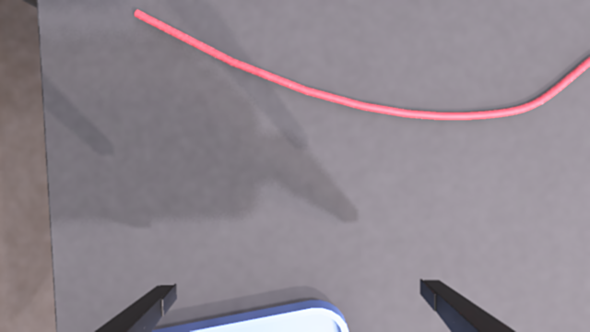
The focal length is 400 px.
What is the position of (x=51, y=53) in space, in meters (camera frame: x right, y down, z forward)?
(-0.140, -0.064, 0.227)

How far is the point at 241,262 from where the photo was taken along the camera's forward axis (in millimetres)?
238

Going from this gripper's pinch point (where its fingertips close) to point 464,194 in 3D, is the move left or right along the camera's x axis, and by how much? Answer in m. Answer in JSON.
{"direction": "right", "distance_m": 0.100}

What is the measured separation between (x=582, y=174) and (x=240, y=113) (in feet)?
0.680

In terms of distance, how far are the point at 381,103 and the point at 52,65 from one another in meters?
0.192

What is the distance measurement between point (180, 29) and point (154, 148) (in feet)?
0.232

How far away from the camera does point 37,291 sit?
2.216ft

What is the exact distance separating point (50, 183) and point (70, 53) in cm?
7.7

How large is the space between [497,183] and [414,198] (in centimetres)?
5.0

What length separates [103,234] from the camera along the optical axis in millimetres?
235

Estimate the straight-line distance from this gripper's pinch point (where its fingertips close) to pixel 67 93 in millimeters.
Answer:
174

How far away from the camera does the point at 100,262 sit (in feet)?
0.777

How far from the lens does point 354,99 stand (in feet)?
0.760

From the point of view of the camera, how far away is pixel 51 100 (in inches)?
9.02

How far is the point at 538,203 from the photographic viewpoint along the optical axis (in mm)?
238

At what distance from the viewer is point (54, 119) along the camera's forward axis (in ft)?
0.755

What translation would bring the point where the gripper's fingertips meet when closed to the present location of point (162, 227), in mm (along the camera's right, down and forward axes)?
(-80, -15, 69)

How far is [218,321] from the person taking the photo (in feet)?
0.771

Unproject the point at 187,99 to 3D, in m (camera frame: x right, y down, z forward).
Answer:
(-0.062, -0.039, 0.230)

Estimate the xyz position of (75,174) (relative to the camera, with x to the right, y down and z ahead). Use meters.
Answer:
(-0.129, 0.005, 0.233)

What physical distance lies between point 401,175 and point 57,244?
0.209 meters
